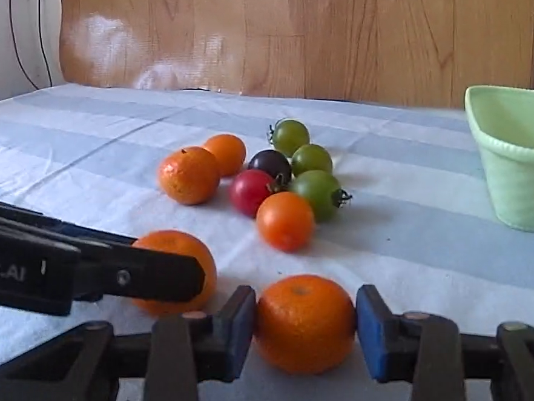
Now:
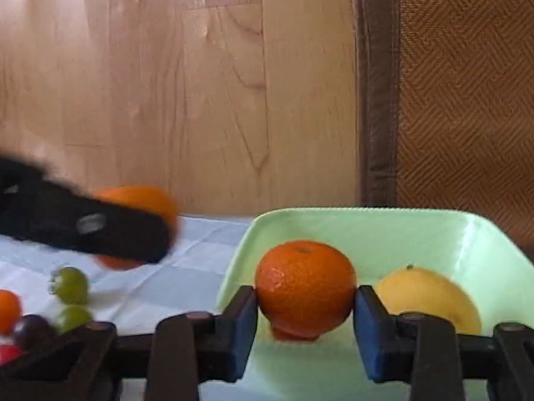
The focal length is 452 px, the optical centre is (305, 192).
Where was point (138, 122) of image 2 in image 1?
[327, 14]
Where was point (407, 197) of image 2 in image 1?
out of view
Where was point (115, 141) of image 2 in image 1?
[301, 31]
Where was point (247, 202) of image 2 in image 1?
[428, 94]
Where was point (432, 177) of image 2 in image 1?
out of view
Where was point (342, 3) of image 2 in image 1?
out of view
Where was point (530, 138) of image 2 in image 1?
out of view
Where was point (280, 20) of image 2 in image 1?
out of view
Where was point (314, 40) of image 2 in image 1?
out of view
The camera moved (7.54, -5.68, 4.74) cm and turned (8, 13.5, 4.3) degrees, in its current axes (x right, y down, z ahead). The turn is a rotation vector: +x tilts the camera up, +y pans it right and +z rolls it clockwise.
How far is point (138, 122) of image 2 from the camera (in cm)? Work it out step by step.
Same point in image 1: (327, 14)
Lens distortion: too large to triangulate
Depth ≈ 47.2 cm
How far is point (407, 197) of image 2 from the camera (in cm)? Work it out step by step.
Same point in image 1: out of view, so can't triangulate
Depth ≈ 42.3 cm
